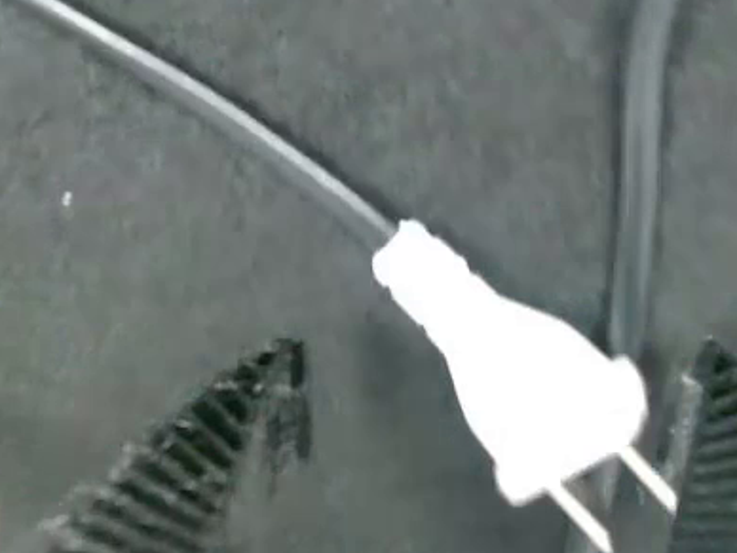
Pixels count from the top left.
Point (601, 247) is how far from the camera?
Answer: Approximately 126 mm.
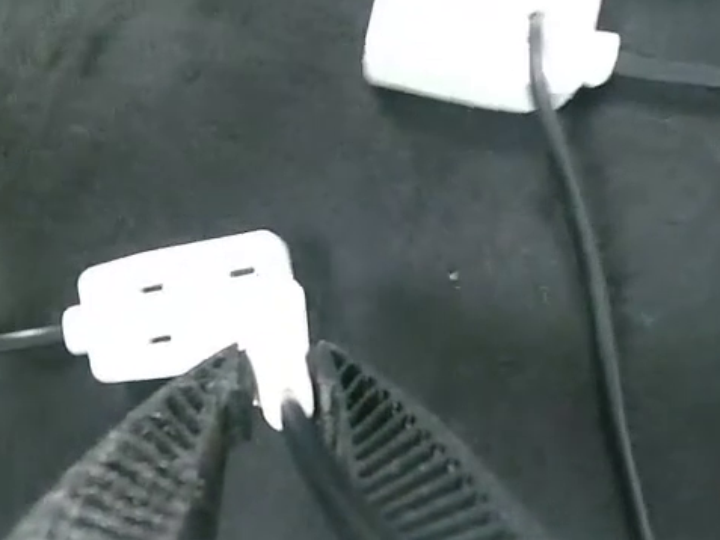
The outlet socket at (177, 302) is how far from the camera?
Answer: Approximately 143 mm.
